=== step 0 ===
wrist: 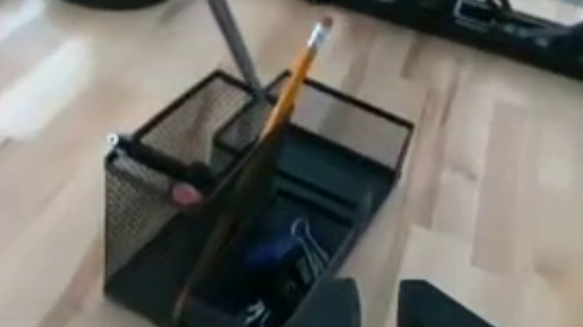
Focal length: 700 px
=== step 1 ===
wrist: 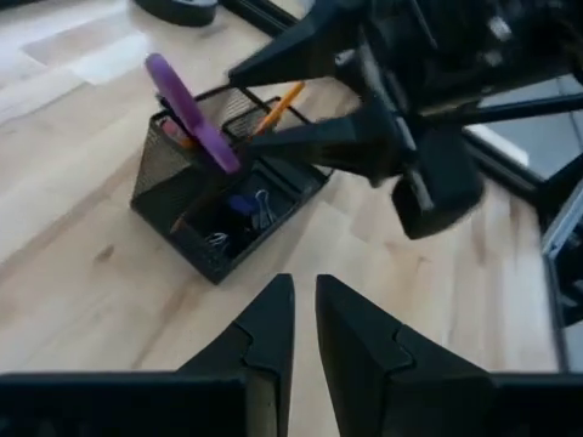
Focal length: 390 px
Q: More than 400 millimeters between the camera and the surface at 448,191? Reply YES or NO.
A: NO.
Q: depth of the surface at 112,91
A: ~408 millimeters.
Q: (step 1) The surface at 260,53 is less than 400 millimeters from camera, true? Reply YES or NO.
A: YES.
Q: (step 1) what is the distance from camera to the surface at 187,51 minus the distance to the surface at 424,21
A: ~305 millimeters.
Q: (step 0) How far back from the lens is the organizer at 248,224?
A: ~426 millimeters.
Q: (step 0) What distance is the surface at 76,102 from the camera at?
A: ~520 millimeters.
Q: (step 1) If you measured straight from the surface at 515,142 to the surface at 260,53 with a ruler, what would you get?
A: ~670 millimeters.
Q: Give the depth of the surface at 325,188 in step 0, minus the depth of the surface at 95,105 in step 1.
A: 93 millimeters.
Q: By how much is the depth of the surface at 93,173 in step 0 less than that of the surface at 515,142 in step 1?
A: 276 millimeters.
